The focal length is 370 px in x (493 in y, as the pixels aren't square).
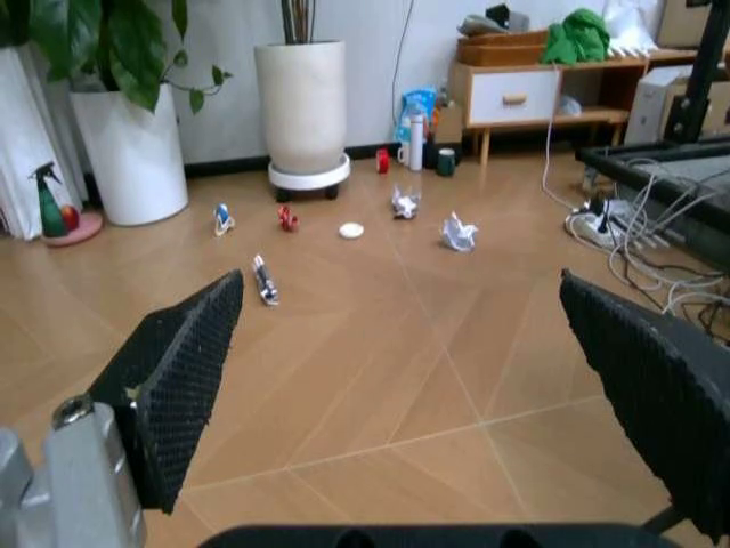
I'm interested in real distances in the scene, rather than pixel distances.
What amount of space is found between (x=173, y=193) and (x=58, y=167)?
0.441 meters

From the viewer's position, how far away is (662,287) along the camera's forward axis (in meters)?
1.090

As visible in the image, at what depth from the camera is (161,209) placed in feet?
5.216

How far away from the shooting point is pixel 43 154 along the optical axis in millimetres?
1452

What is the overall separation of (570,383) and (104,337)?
121.2 cm

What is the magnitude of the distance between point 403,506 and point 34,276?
1.403 meters

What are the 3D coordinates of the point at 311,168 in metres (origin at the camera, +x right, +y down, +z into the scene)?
(-0.215, -0.356, 1.620)

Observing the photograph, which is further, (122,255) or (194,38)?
(194,38)

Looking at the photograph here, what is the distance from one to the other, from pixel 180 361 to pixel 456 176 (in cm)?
193.9

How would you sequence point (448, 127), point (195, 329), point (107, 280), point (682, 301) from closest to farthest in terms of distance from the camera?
point (195, 329)
point (682, 301)
point (107, 280)
point (448, 127)

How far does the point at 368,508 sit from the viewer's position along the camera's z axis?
63.9 centimetres

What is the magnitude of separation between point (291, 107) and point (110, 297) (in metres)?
0.847

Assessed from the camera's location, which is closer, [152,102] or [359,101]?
[152,102]

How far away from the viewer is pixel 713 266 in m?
1.147

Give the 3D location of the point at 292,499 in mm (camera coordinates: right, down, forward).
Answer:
(-122, 300, 654)

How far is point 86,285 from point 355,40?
1519 mm

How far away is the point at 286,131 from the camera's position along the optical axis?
1.555 metres

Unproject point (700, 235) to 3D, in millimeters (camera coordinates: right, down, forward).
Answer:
(1126, -100, 1195)

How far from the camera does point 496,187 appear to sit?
1773 mm

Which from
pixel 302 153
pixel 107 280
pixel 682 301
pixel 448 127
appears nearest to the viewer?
pixel 682 301

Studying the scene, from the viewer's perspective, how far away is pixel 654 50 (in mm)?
2032

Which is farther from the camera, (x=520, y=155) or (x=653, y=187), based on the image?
(x=520, y=155)

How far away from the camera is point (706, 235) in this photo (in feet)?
3.859
